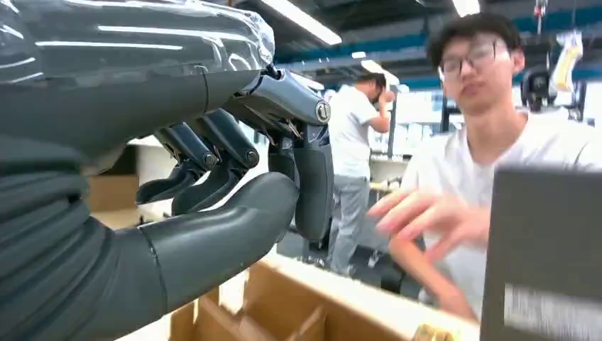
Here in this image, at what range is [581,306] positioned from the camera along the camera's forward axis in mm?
193

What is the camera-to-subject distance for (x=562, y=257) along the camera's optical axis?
19.4 cm

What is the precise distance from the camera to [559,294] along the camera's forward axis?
19.9cm

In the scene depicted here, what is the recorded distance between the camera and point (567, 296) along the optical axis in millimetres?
196

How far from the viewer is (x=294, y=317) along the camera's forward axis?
0.25 meters

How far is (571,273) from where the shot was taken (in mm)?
192

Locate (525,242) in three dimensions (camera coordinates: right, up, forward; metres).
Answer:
(0.149, -0.048, 0.204)

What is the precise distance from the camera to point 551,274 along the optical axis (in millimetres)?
199

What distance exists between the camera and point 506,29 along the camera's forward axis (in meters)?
0.54

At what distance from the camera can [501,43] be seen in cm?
54.0
